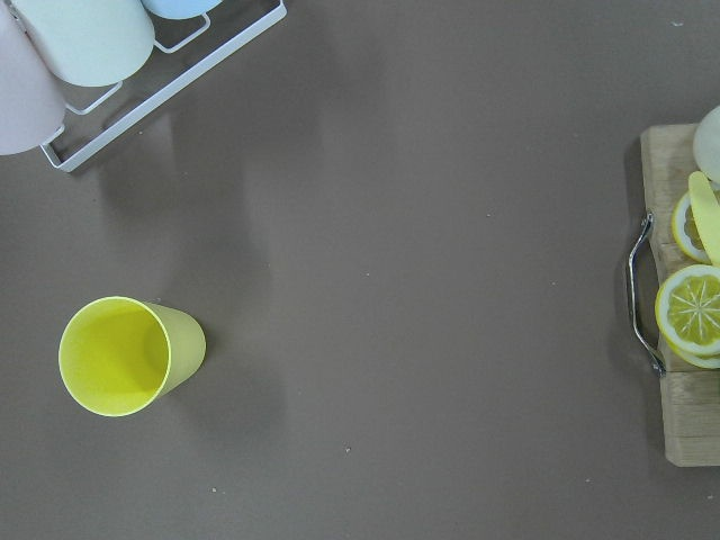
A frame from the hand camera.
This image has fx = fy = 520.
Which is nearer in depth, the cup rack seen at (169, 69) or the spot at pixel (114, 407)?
the spot at pixel (114, 407)

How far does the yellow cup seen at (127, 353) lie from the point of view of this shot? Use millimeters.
386 mm

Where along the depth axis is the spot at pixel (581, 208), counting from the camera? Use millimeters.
383 mm

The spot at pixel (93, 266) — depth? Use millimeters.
417 mm

